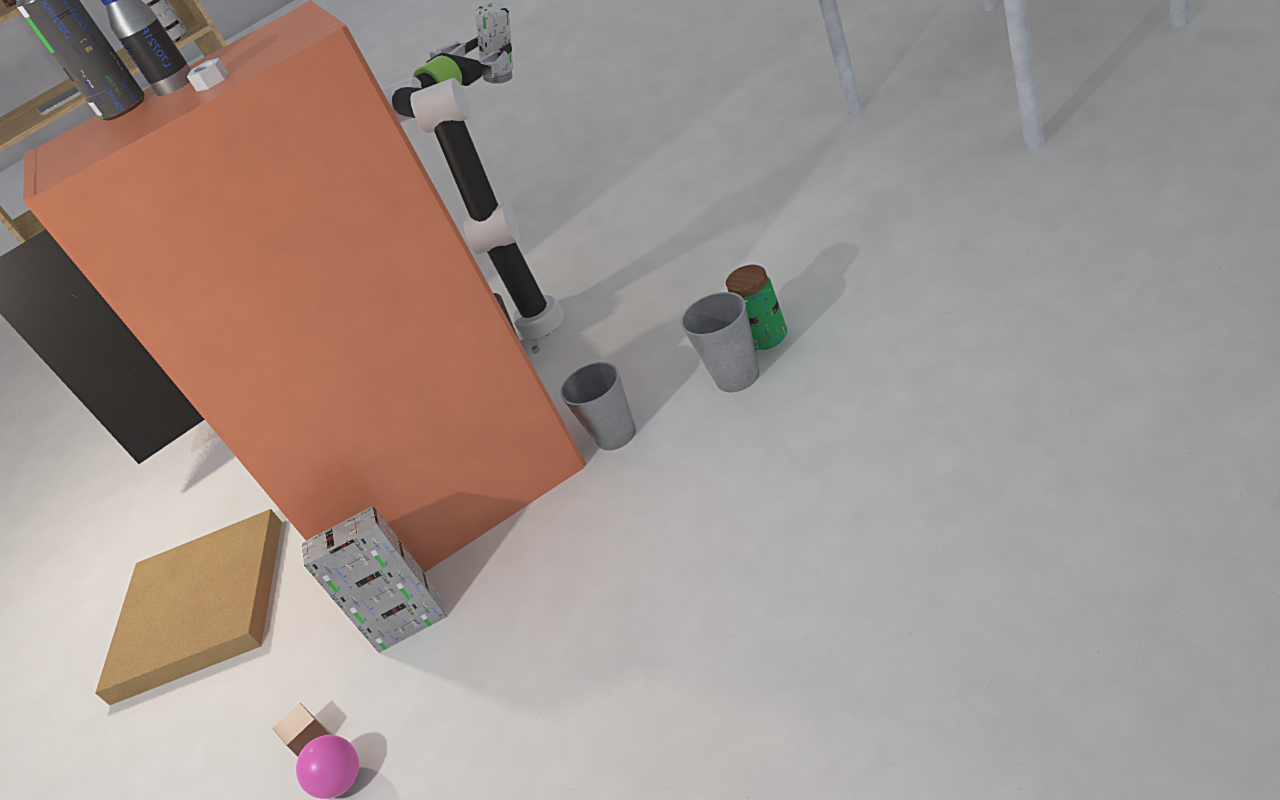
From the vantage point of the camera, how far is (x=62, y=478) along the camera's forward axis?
1.95 metres

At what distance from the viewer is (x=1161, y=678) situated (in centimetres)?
94.1

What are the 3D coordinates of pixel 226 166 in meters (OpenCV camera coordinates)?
(-0.415, -0.235, 1.064)

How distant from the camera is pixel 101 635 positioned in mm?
1546

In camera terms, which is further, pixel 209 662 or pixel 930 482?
pixel 209 662

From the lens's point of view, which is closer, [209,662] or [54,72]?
[209,662]

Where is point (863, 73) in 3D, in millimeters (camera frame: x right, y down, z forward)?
(424, -619, 2008)

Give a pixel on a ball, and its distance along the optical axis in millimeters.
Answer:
[327,766], 1133 millimeters

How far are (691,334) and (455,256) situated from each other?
13.12 inches

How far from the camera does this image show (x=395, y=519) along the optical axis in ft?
4.39

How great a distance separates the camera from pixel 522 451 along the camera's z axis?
138.1cm

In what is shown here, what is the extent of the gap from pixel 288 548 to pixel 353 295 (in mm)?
525

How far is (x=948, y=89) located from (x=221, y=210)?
128.3cm

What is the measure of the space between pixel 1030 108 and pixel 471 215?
85.2 cm

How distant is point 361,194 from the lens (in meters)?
1.14

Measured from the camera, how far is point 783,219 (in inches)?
67.98

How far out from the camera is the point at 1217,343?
47.46 inches

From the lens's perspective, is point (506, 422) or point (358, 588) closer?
point (358, 588)
